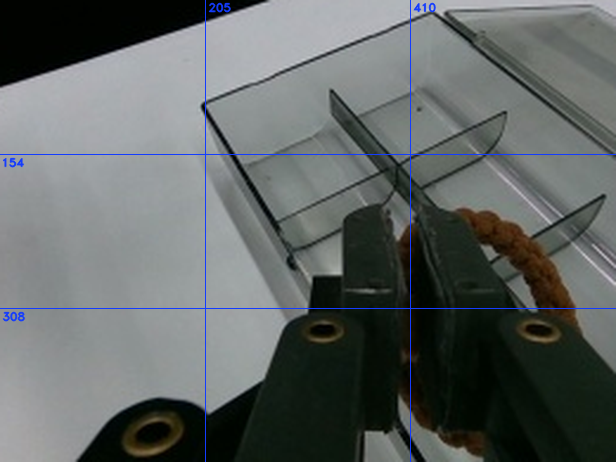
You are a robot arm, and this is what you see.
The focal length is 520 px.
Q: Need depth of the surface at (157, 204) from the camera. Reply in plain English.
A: The z-distance from the camera to the surface at (157, 204) is 25.4 centimeters.
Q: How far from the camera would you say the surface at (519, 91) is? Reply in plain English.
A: The distance between the lens and the surface at (519, 91) is 21.4 centimeters.
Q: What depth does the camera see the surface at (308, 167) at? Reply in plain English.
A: The depth of the surface at (308, 167) is 25.3 centimeters.
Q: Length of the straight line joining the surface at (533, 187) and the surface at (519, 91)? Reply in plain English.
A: The real-world distance between the surface at (533, 187) and the surface at (519, 91) is approximately 4.3 centimeters.
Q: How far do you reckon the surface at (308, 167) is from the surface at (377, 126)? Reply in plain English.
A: The 3D distance between the surface at (308, 167) and the surface at (377, 126) comes to 4.2 centimeters.
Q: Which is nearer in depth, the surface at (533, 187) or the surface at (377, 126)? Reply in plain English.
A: For the surface at (533, 187) versus the surface at (377, 126), closer to the camera is the surface at (533, 187).
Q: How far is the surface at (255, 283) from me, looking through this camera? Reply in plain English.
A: Seen from the camera, the surface at (255, 283) lies at a depth of 22.0 centimeters.
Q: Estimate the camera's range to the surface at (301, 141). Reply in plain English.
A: The camera sees the surface at (301, 141) at a depth of 26.3 centimeters.
